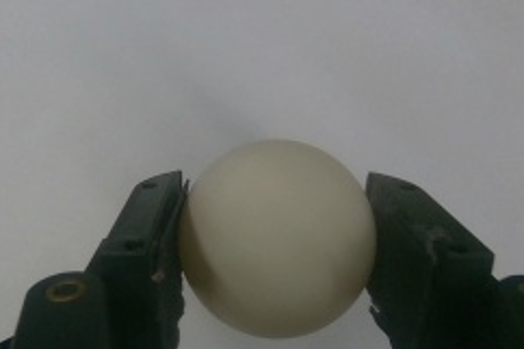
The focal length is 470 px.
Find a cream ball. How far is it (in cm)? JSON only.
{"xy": [278, 239], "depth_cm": 8.4}
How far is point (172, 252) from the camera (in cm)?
8.8
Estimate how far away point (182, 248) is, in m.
0.091
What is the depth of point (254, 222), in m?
0.085
